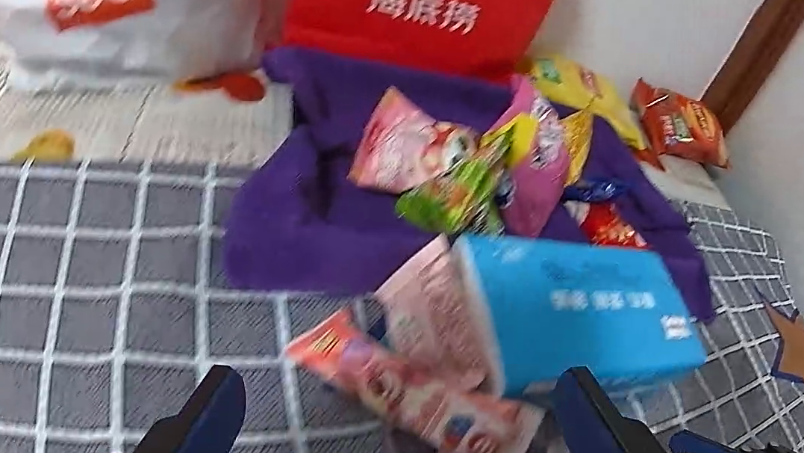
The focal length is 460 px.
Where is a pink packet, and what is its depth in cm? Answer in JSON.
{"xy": [402, 149], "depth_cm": 29.6}
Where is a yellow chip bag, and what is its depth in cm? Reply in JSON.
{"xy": [556, 75], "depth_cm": 45.9}
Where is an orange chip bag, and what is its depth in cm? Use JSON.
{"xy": [680, 126], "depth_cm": 54.5}
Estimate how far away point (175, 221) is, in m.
0.244
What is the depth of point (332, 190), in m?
0.296
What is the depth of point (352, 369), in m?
0.207
